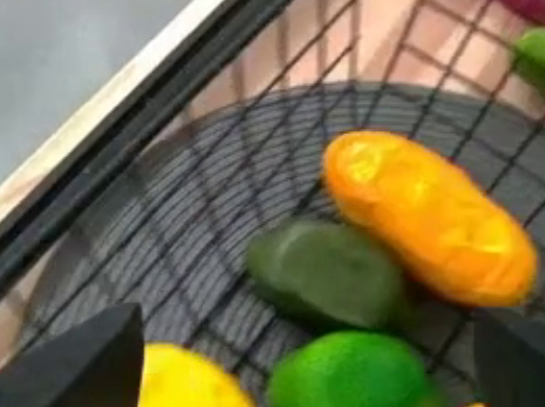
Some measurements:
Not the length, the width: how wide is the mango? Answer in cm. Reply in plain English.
A gripper closing on the mango needs an opening of about 4.9 centimeters.
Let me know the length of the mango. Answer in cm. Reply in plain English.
Judging from the image, the mango is about 11.3 centimeters long.
